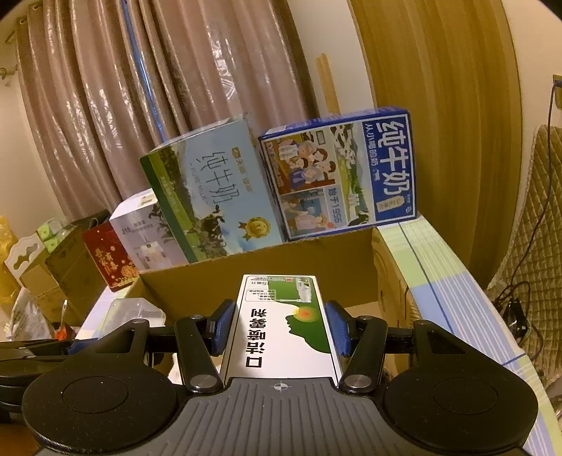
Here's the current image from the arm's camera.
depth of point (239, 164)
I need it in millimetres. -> It's about 420 mm away.
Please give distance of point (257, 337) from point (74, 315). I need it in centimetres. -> About 126.3 cm.
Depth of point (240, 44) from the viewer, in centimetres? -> I'd estimate 102.0 cm.
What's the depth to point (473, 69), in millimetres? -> Point (473, 69) sits about 397 mm away.
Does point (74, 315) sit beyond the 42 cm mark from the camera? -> yes
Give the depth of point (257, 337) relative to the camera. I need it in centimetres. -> Maybe 10.5 cm.
